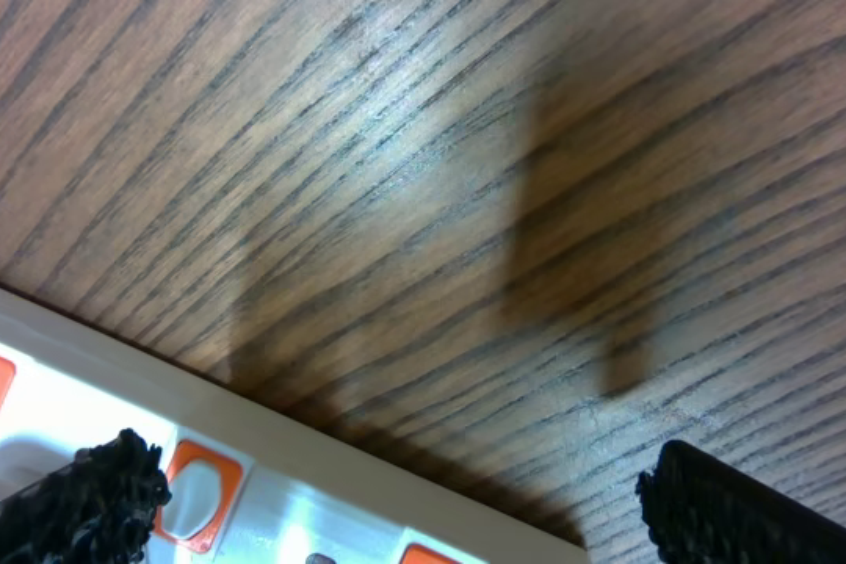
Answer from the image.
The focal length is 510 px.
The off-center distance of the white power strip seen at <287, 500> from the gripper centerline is 1 in left.
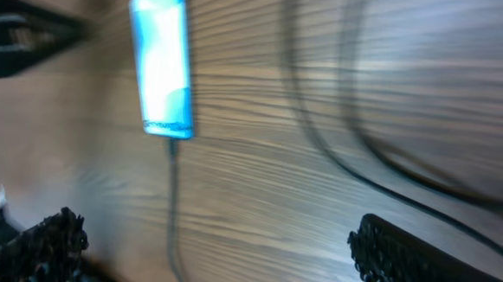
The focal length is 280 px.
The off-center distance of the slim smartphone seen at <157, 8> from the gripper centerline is 3 in left.
